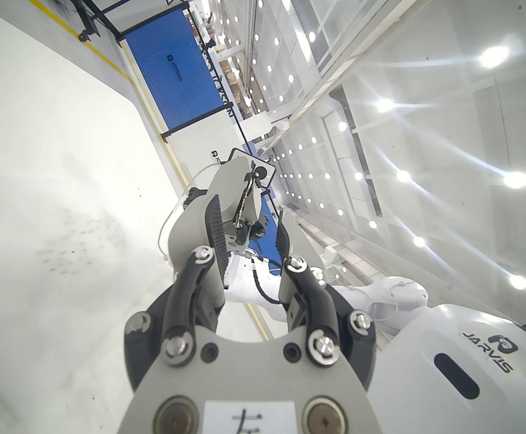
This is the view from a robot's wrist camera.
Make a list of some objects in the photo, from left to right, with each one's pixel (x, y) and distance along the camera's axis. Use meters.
1. blue partition panel: [167, 54]; 2.606 m
2. white partition panel: [210, 140]; 2.998 m
3. ceiling light: [384, 105]; 6.285 m
4. ceiling light: [403, 176]; 6.387 m
5. ceiling light: [419, 241]; 6.586 m

